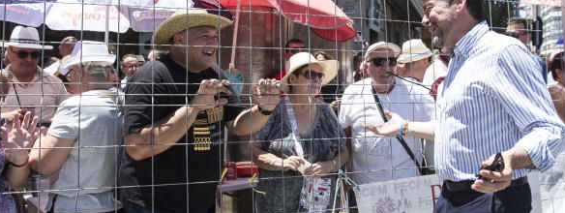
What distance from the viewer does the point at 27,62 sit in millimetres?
5290

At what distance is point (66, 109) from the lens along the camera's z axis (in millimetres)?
3479

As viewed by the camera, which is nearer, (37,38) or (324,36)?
(324,36)

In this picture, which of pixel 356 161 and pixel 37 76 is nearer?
pixel 356 161

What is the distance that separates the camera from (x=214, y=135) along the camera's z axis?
11.6 feet

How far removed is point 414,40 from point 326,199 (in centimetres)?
151

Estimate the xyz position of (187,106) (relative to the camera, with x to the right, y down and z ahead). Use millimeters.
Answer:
(-443, -2, 3205)

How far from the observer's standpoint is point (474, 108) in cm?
275

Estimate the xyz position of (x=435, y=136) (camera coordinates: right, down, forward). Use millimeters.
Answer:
(697, 139, 3027)

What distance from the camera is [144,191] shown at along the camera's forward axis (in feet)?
11.2

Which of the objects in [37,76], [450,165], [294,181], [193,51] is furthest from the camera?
[37,76]

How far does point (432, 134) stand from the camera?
3.48 meters

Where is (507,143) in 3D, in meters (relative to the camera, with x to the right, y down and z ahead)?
(0.93, 0.15, 2.73)

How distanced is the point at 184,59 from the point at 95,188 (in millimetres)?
766

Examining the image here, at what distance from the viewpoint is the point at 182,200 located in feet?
11.3

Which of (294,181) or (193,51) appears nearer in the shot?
(193,51)

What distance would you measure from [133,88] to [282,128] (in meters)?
1.29

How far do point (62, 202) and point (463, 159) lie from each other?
6.83 ft

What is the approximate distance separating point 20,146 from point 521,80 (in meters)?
2.28

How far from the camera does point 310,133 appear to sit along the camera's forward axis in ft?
14.7

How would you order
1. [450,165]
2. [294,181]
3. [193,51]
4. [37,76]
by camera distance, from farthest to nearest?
1. [37,76]
2. [294,181]
3. [193,51]
4. [450,165]

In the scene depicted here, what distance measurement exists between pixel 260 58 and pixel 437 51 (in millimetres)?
1299

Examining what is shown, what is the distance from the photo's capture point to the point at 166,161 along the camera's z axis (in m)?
3.39
